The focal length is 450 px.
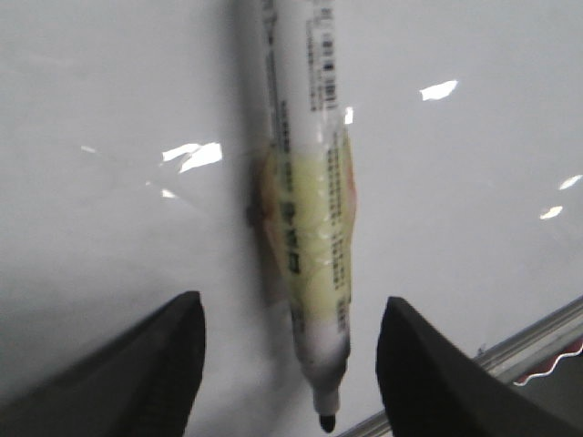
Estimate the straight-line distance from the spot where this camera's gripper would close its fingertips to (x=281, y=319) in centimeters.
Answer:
2.3

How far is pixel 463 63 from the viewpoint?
0.151 meters

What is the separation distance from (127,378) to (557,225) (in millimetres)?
188

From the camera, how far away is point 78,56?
9.9 cm

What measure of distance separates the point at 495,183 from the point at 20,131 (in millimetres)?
154

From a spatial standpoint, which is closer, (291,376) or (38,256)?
(38,256)

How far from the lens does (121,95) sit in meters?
0.104

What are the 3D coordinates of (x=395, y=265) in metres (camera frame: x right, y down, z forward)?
(0.036, 0.023, 0.156)

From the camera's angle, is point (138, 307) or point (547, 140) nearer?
point (138, 307)

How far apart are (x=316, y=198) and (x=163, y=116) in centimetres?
4.3

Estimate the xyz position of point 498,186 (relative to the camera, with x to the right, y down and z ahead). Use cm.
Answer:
(7.9, -0.5, 17.3)

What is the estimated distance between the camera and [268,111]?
12.1 centimetres

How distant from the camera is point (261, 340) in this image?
0.137m

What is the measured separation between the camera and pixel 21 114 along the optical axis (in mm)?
96

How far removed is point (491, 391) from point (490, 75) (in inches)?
4.66

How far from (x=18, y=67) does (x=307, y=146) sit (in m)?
0.062

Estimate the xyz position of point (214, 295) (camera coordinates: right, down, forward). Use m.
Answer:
(-0.022, 0.027, 0.126)

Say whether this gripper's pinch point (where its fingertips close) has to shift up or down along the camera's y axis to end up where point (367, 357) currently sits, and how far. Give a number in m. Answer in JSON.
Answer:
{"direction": "down", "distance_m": 0.023}

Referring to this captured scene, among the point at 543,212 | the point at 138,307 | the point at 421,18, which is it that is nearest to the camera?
the point at 138,307

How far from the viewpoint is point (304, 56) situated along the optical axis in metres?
0.090

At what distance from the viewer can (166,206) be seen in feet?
0.375

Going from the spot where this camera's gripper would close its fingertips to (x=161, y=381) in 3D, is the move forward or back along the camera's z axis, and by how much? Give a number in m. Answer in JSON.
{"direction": "back", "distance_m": 0.037}

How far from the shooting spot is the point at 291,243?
0.334ft

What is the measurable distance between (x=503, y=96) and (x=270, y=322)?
0.376ft

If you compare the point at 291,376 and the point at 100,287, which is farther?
the point at 291,376

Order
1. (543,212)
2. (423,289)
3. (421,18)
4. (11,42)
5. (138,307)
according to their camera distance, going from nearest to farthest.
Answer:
(11,42) < (138,307) < (421,18) < (423,289) < (543,212)

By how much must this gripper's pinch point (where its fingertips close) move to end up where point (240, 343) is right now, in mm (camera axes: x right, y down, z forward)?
(-15, 10, 17)
